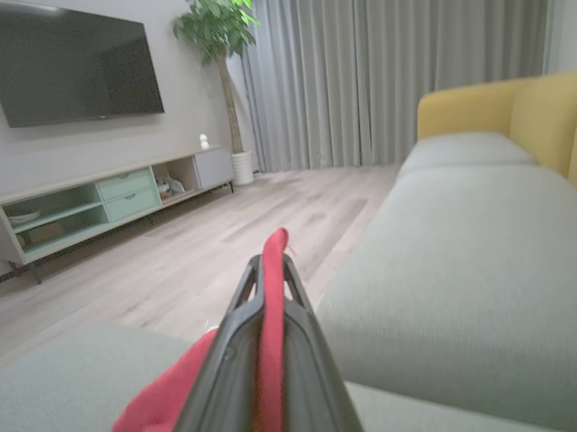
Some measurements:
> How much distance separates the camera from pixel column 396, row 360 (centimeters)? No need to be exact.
Around 44 cm.
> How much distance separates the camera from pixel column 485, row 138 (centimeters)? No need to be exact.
Around 183 cm.
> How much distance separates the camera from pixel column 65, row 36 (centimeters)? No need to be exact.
Around 190 cm.
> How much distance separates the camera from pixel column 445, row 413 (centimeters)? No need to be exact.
Around 27 cm.
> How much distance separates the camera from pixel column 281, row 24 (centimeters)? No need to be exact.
Around 337 cm.
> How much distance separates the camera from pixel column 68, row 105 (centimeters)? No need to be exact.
Around 193 cm.
